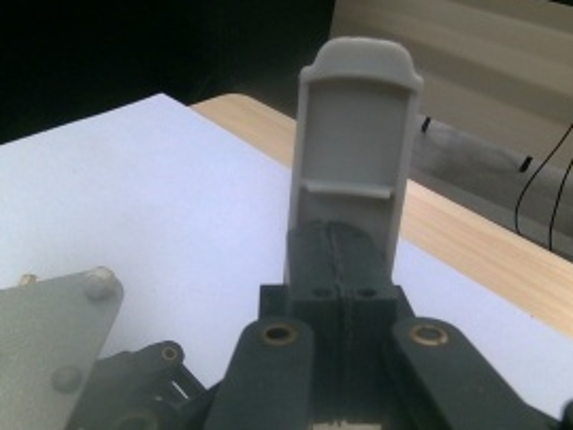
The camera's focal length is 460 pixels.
farther target (the point at 437,154, the point at 441,75): The point at 437,154
distant one of the point at 471,224, the point at 105,26: The point at 105,26
camera proximity the point at 252,273 vs the point at 416,207: The point at 252,273
depth reading for the point at 165,147: 40.5 cm
distance from the point at 416,207 to the point at 471,224: 4.7 cm
